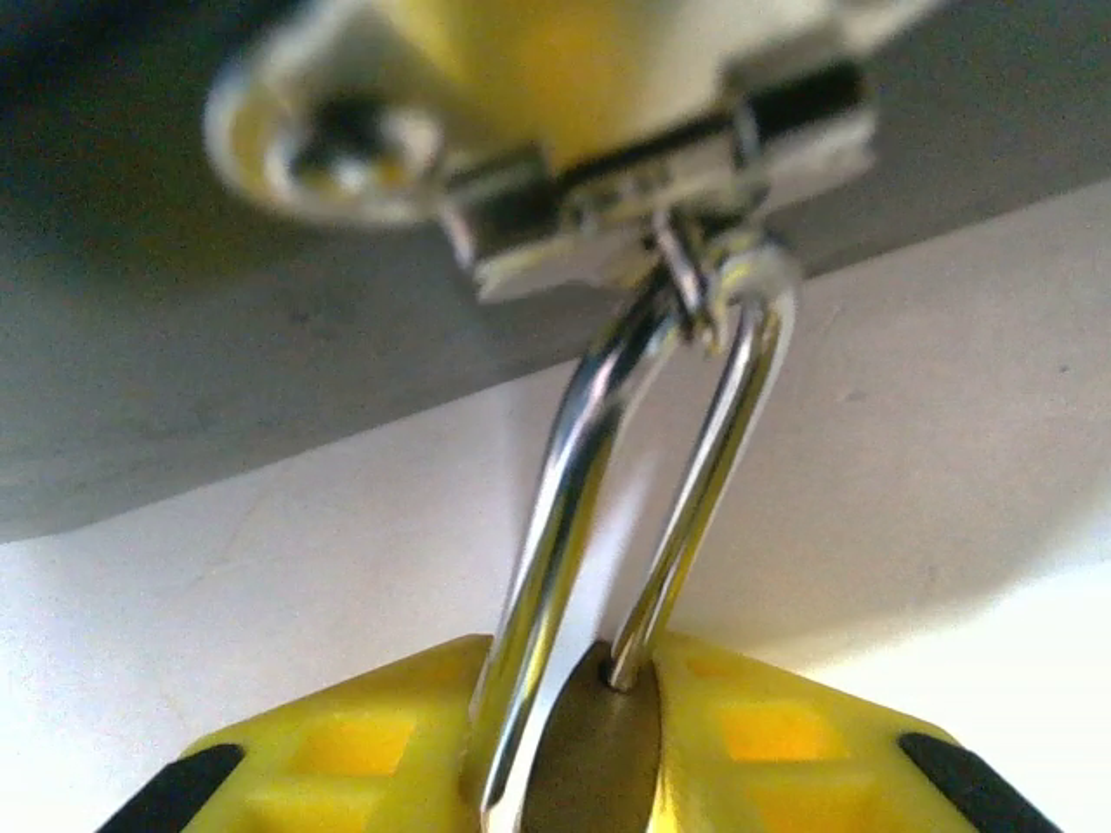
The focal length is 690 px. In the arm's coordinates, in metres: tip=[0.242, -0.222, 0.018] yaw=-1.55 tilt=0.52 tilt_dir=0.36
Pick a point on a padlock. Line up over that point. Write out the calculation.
Padlock: pixel (594, 764)
Spot straight below the gripper: (567, 669)
Offset right in the image: about 0.006 m
Offset up in the image: about -0.006 m
Image right, in the arm's axes = (cos(yaw), sin(yaw)) = (cos(-1.55), sin(-1.55)) = (0.021, -1.000)
Image up, in the arm's axes = (-sin(yaw), cos(yaw)) = (1.000, 0.021)
Move = offset right * image right + offset up * image up = 0.006 * (0.021, -1.000) + (-0.006) * (1.000, 0.021) = (-0.006, -0.006) m
New position = tip + move = (0.242, -0.222) + (-0.006, -0.006) = (0.236, -0.228) m
Length of the move = sqrt((-0.006)^2 + (-0.006)^2) = 0.008 m
Lined up before moving (within 0.02 m)? 0.008 < 0.02, so yes
